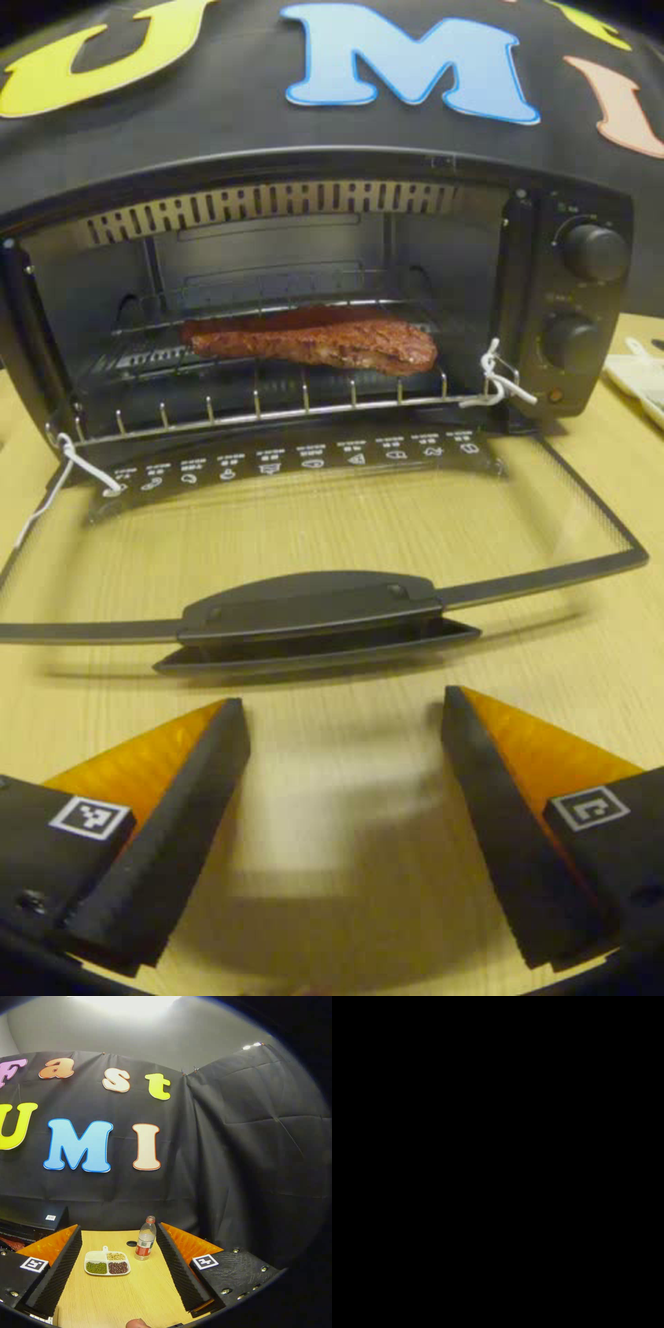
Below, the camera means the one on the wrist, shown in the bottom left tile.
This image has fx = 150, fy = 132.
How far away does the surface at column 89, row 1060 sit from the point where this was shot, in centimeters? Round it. 74 cm
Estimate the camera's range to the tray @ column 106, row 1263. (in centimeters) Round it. 35 cm
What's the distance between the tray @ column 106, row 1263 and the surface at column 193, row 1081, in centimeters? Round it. 158 cm
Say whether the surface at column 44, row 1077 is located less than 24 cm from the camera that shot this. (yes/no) no
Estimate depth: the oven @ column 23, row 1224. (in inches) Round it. 8 in
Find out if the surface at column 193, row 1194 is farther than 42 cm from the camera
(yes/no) yes
